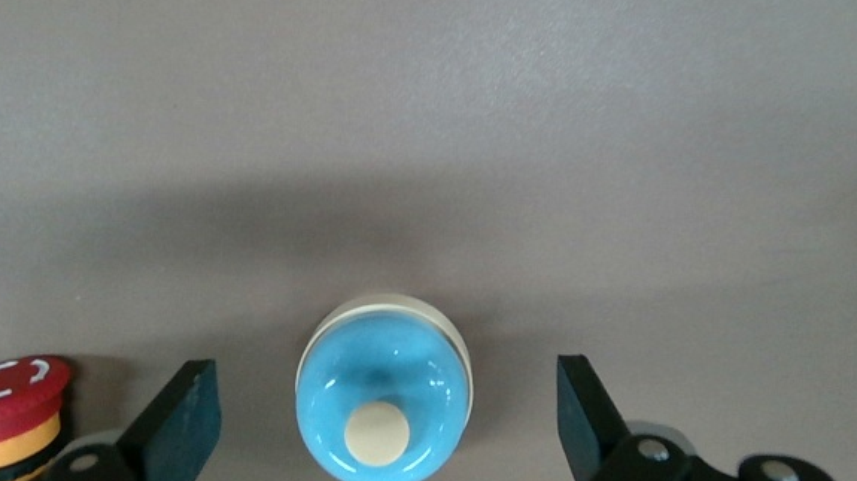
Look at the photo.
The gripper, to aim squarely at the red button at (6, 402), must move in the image down.
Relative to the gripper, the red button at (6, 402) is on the left.
